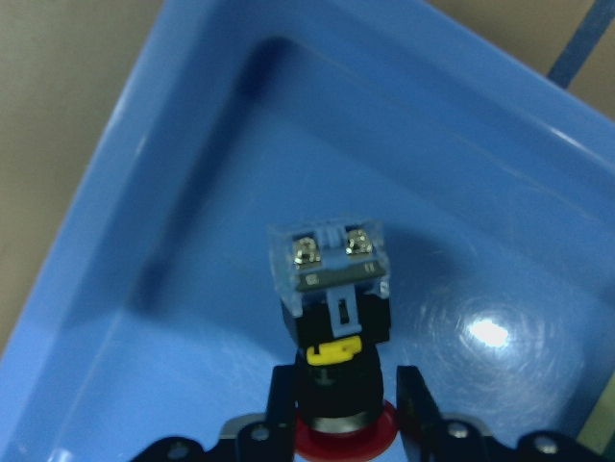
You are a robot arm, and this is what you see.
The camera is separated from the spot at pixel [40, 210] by 0.19 m.
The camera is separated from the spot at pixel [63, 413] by 0.20 m.
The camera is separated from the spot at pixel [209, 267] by 0.19 m.
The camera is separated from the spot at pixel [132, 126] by 0.16 m.
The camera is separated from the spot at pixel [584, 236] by 0.19 m.
